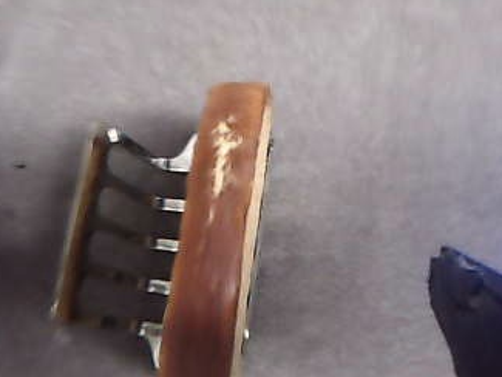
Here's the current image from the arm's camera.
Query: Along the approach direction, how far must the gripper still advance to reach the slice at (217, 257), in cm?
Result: 4.8 centimeters.
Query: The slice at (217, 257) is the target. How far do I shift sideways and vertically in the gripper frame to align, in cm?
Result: Right: 0.5 centimeters; down: 2.5 centimeters.
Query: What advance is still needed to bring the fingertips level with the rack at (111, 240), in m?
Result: 0.181 meters.
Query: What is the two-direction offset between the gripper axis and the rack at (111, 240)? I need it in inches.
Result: Left: 1.6 inches; down: 3.7 inches.
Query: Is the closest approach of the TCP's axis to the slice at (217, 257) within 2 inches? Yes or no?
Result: Yes.
